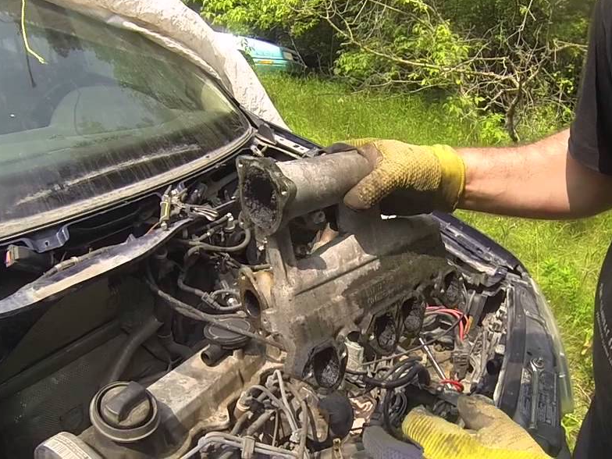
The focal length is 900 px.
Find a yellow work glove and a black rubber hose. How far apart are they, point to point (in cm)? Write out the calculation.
Yellow work glove: pixel (474, 438), depth ≈ 87.8 cm
Black rubber hose: pixel (133, 348), depth ≈ 111.7 cm
Gap across the image ≈ 38.6 cm
Depth gap = 111.7 − 87.8 = 23.9 cm
Distance = √(gap across the image² + depth gap²) = √(38.6² + 23.9²) = 45.4 cm
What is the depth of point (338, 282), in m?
0.85
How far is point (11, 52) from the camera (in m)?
1.23
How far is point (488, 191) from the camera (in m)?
0.98
